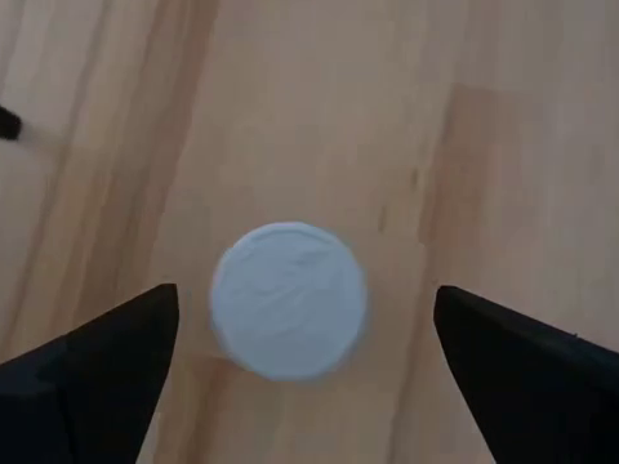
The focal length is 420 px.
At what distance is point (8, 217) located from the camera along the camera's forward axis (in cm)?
17.2

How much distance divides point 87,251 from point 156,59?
0.091 meters

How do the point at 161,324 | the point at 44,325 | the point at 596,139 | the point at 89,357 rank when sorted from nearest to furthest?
the point at 89,357
the point at 161,324
the point at 44,325
the point at 596,139

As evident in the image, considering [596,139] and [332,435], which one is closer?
[332,435]

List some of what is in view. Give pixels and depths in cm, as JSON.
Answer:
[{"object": "white cap", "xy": [288, 299], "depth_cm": 9.9}]

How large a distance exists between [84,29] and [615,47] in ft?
0.789

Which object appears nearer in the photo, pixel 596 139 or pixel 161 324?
pixel 161 324

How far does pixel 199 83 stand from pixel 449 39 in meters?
0.114

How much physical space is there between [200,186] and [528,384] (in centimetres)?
14.1

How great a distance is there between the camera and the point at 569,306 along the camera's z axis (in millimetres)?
183

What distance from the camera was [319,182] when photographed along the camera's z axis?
7.17 inches

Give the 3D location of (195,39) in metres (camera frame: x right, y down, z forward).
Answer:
(-0.052, -0.088, 0.186)

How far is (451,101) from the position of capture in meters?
0.190

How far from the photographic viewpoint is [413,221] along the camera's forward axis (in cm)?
18.3

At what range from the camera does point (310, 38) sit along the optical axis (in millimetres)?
189

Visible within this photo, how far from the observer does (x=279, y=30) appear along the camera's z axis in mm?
189

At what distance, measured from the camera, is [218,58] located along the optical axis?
186 mm

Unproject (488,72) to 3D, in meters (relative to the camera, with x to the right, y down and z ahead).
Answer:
(0.079, -0.071, 0.192)
